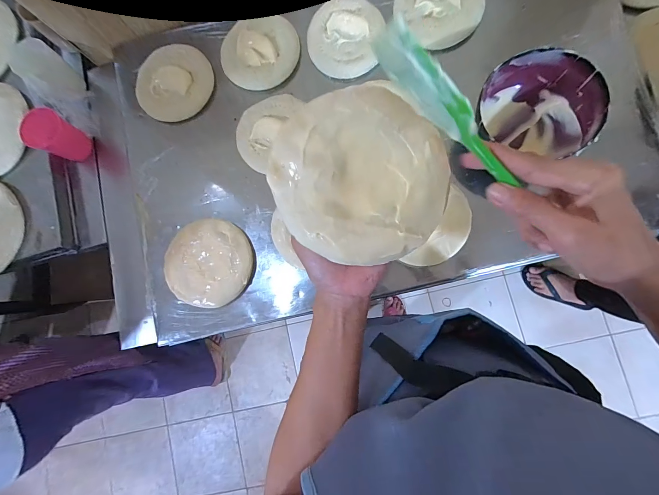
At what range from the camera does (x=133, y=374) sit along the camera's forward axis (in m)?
0.835

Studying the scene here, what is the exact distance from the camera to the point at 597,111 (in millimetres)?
429

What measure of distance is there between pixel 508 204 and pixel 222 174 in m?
0.525

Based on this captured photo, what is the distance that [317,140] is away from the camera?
0.243 metres

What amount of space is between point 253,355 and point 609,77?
52.46 inches

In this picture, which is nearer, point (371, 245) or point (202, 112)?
point (371, 245)

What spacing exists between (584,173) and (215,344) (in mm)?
1315

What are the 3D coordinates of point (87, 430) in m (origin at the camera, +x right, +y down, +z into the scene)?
(-1.008, 0.763, 1.278)

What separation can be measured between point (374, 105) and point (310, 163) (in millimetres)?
72

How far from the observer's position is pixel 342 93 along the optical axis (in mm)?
247

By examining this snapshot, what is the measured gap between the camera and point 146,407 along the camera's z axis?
130.4 centimetres

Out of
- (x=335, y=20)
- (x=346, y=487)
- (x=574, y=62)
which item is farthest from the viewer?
(x=335, y=20)

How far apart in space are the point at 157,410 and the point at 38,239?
39.54 inches

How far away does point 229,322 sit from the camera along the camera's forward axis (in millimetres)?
539

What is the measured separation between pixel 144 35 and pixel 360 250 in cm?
68.2

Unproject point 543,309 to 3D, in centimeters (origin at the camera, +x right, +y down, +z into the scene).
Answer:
(75.6, 21.8, 108.3)

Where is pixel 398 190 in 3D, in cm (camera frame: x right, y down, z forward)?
(5.7, -4.7, 25.4)

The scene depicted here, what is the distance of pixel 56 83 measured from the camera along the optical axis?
0.582m

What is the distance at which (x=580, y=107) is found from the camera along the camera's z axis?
0.457 metres

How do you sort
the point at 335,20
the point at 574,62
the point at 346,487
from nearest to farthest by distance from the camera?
the point at 346,487 → the point at 574,62 → the point at 335,20

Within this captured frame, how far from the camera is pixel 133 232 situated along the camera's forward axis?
67.8cm

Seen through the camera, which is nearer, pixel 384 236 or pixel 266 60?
pixel 384 236

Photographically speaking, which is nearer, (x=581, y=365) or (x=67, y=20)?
(x=67, y=20)
